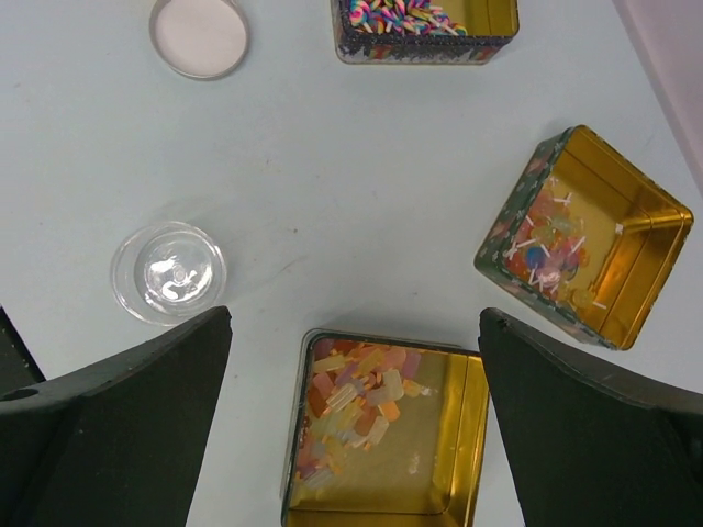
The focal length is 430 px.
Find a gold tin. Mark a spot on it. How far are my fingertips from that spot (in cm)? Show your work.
Where the fingertips would meet: at (352, 314), depth ≈ 14.9 cm
Gold tin: at (415, 480), depth ≈ 42.4 cm
Ahead = object depth − fingertip depth = 42.4 − 14.9 = 27.5 cm
Right of the fingertips ≈ 6.0 cm
Down from the fingertips ≈ 19.6 cm
Straight-line distance = √(ahead² + right² + down²) = √(27.5² + 6.0² + 19.6²) = 34.3 cm
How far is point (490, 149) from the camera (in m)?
0.455
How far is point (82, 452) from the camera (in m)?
0.070
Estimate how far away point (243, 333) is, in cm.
39.7
